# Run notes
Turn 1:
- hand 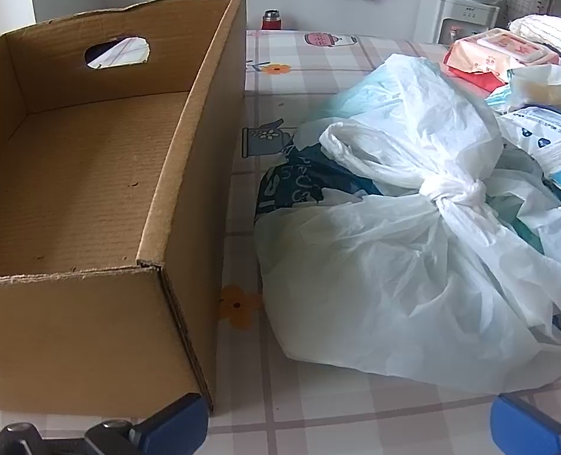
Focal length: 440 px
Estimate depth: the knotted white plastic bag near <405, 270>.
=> About 19.7 centimeters.
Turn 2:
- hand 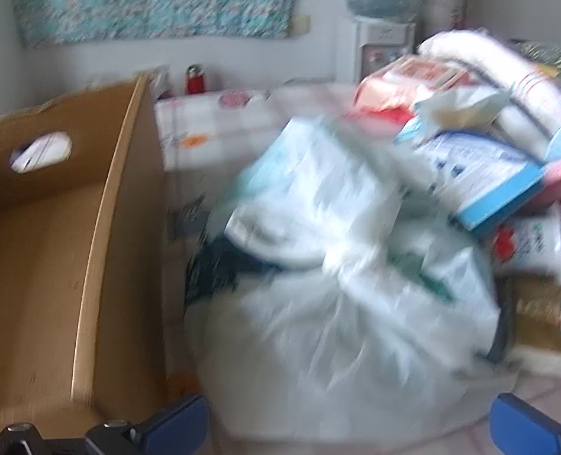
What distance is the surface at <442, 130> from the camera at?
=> About 45.1 centimeters.
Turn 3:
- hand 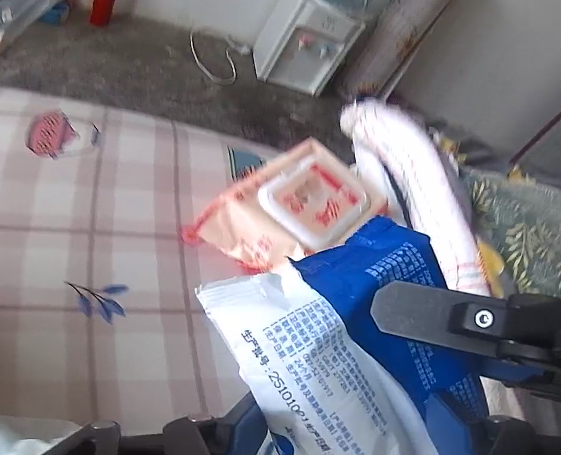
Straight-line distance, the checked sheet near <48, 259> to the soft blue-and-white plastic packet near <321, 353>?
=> About 26.8 centimeters.
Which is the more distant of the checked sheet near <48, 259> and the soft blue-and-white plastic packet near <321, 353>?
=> The checked sheet.
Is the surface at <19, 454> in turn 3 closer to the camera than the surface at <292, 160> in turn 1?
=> Yes.
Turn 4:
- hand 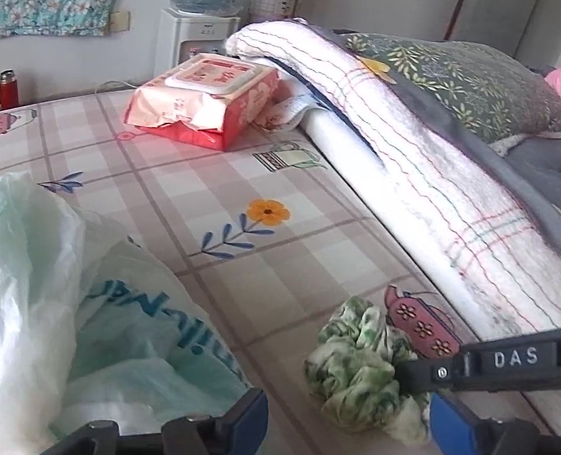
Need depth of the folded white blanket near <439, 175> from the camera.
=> About 36.1 centimeters.
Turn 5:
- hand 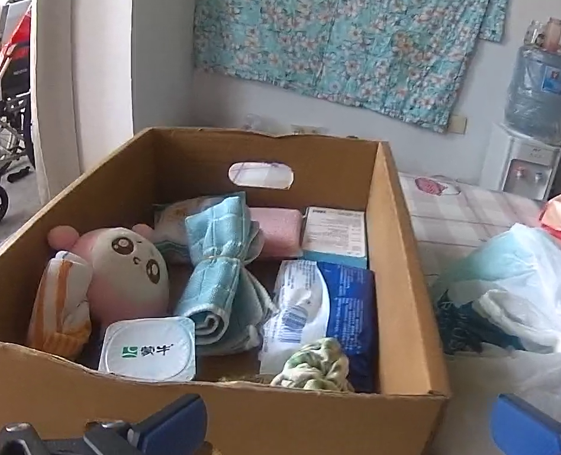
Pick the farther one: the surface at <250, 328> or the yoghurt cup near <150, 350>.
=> The surface at <250, 328>.
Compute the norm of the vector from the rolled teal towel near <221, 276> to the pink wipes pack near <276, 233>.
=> About 12.4 centimeters.
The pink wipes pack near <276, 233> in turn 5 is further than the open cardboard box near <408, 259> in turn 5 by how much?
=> About 18.4 centimeters.
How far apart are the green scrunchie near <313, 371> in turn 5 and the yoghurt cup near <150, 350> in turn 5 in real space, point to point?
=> About 10.6 centimeters.
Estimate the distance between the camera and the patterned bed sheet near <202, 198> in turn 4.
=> About 37.1 centimeters.
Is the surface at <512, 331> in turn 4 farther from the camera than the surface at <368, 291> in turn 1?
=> Yes.
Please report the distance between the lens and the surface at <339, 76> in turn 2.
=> About 195.8 centimeters.
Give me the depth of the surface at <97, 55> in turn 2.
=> About 176.7 centimeters.
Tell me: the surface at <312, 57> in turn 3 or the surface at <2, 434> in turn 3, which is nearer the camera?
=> The surface at <2, 434> in turn 3.
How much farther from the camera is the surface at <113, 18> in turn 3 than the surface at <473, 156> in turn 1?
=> 129.3 centimeters.
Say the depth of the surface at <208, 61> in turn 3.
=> About 154.8 centimeters.
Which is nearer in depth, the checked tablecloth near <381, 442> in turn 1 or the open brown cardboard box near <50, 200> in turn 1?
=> The checked tablecloth.
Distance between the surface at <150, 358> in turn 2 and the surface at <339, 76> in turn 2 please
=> About 190.2 centimeters.
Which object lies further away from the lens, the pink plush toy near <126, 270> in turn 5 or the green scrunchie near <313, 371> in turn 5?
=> The pink plush toy.
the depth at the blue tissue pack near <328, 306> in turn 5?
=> About 34.0 centimeters.
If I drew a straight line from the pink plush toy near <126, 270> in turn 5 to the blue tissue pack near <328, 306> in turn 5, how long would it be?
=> About 16.1 centimeters.
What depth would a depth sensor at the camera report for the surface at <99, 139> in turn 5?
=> About 155.2 centimeters.
